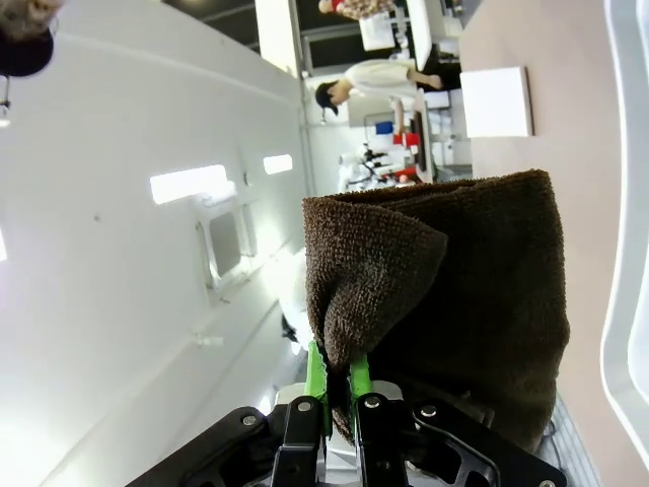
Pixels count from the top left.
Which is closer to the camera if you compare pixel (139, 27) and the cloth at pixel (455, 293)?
The cloth at pixel (455, 293) is closest.
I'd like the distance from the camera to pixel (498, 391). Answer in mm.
135 millimetres or so.
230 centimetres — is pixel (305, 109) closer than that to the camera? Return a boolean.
false
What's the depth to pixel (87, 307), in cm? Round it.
That's 168 centimetres.
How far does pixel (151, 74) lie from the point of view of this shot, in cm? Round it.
224 centimetres, roughly.
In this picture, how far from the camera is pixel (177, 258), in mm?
It's about 2511 millimetres away.
